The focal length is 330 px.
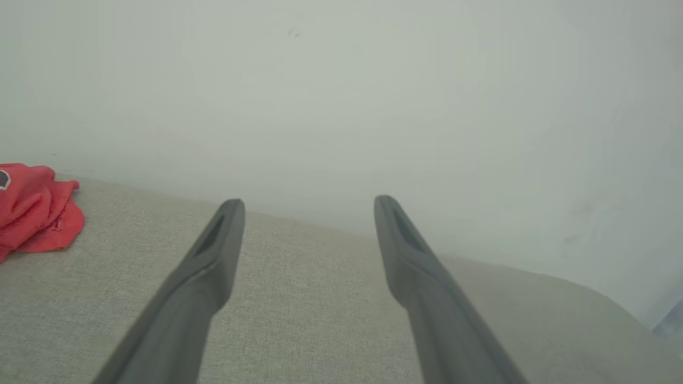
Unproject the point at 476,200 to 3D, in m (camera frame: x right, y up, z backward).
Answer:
(0.289, -0.017, -0.716)

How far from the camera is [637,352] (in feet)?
1.515

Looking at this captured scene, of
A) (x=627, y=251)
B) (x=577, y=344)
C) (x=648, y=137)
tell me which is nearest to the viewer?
(x=577, y=344)

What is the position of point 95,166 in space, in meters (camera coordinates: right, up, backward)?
(-0.458, 0.047, -0.584)

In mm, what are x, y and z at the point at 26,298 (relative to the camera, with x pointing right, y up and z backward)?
(-253, -86, -245)

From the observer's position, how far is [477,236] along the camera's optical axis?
29.85 inches

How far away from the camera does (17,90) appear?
51.2 cm

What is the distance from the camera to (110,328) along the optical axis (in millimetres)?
249

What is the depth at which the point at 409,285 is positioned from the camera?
0.256ft

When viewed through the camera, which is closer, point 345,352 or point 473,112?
point 345,352

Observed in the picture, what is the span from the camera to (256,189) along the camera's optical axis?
640mm

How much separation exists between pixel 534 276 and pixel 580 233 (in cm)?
32.8

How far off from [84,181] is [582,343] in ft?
2.271

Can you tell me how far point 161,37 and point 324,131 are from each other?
12.23 inches

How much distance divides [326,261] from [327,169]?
10.15 inches

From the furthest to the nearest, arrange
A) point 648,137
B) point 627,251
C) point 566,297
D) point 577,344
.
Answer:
1. point 627,251
2. point 648,137
3. point 566,297
4. point 577,344

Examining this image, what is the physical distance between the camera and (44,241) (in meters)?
0.294

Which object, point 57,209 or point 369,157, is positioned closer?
point 57,209

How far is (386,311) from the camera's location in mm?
368

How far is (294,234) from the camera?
18.00 inches

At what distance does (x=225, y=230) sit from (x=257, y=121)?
0.530 meters

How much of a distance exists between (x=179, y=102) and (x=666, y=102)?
3.177 ft

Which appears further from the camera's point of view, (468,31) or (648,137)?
(648,137)
